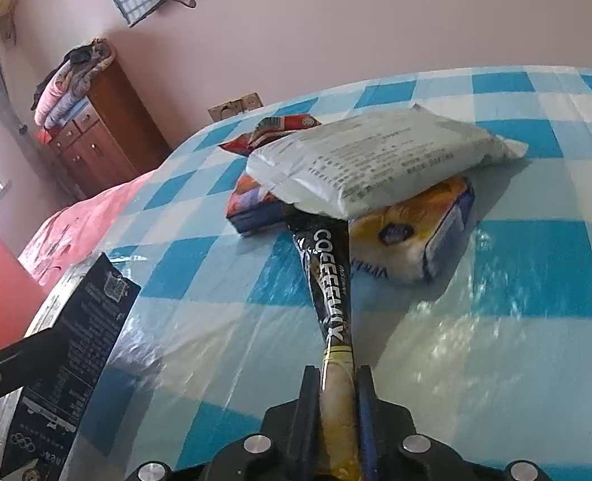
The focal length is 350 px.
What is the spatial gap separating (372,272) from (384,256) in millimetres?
11

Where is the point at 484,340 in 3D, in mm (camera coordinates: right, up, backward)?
(71, -37, -114)

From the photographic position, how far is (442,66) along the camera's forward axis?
44.40 inches

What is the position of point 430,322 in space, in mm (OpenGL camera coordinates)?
(54, -33, -130)

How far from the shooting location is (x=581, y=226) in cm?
12.5

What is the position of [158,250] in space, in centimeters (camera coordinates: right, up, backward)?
(-11.8, -0.6, -28.3)

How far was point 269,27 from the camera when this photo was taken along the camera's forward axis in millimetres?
1304

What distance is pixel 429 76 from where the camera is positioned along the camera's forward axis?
0.318 m

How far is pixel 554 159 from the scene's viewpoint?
0.163 metres

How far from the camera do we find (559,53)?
0.837 metres

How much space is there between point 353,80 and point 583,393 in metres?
1.471

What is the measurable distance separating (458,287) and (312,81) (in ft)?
4.887

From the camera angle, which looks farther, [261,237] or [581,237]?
[261,237]

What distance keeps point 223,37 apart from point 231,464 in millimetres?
1722

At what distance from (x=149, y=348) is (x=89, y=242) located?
699 millimetres

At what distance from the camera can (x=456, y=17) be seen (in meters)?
0.956

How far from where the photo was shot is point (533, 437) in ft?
0.261

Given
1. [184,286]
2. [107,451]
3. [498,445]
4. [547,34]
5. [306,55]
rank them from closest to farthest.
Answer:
[498,445]
[107,451]
[184,286]
[547,34]
[306,55]

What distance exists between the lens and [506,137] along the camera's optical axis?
0.195 meters

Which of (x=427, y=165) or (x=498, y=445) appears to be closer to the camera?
(x=498, y=445)

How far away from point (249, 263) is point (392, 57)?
4.250ft

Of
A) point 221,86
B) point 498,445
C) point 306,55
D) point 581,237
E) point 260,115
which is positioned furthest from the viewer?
point 221,86

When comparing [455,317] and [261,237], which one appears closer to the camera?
[455,317]
